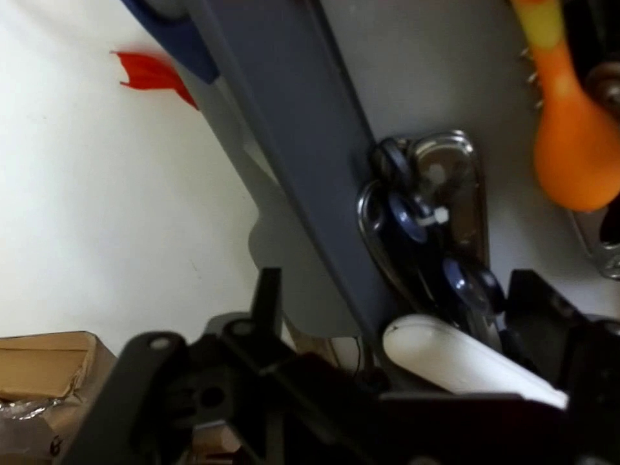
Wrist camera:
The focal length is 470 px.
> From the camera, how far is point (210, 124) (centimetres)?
Estimated at 19.2 cm.
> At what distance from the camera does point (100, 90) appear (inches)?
Looks like 8.3 in.
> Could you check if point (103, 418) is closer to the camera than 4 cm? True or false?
False
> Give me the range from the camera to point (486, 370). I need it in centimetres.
About 19.5 cm.
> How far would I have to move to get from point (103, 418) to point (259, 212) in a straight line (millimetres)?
Best guess: 140 mm.
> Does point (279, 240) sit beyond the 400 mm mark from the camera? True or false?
False
